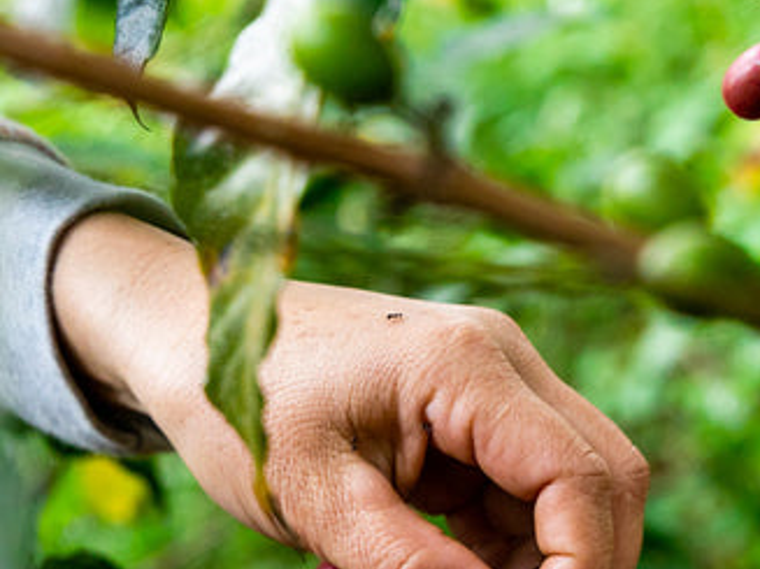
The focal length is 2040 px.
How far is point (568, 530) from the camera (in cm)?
43.4
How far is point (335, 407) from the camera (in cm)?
43.0
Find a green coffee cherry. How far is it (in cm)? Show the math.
Location: (345, 52)
Edges: (310, 8), (386, 101)
Span in the image = sqrt((386 - 310)**2 + (101 - 8)**2) = 120 px
Real span ~ 1.5 cm
Distance from the camera = focal length * real span / span in the image = 2040 * 1.5 / 120 = 25.5 cm
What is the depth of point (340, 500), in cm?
42.7
